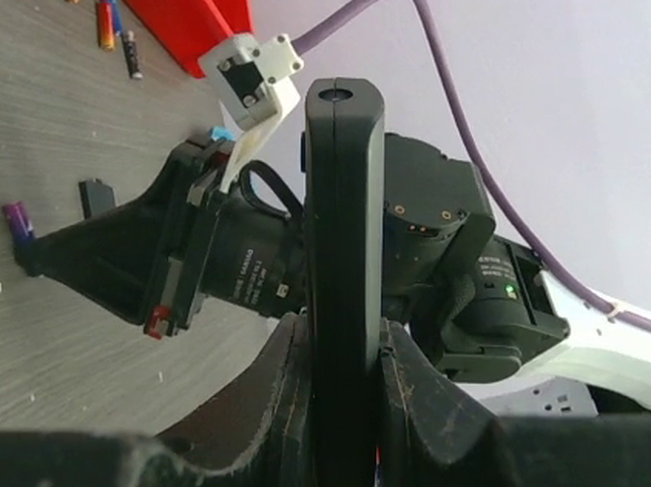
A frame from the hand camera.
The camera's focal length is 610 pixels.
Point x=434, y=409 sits 84 millimetres from the camera.
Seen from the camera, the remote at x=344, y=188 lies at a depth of 94 millimetres.
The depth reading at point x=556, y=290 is 361 millimetres.
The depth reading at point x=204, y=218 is 295 millimetres.
